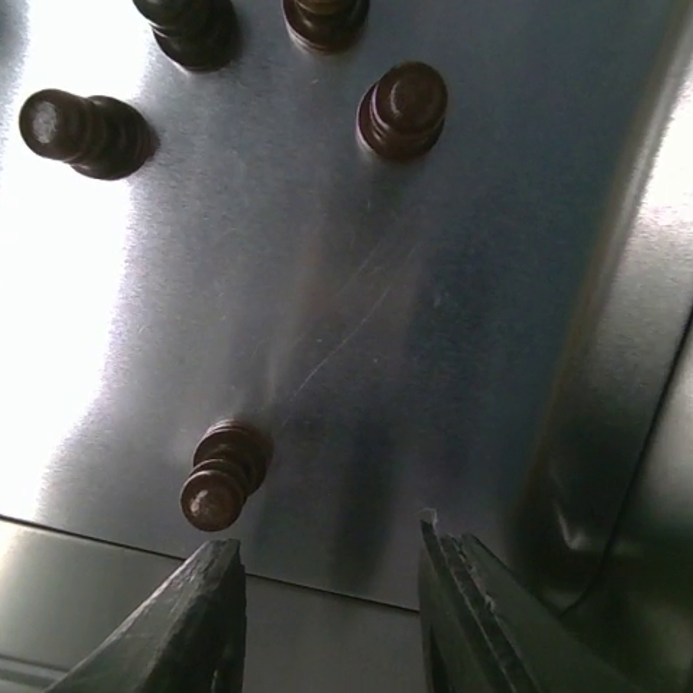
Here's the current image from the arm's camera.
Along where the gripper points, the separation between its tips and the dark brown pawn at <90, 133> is 3.3 centimetres.
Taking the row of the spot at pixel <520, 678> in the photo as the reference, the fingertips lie above it.
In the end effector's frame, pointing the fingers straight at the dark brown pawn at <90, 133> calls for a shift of 4.2 centimetres to the left and 6.1 centimetres up.
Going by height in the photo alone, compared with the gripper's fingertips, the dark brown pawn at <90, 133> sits higher.
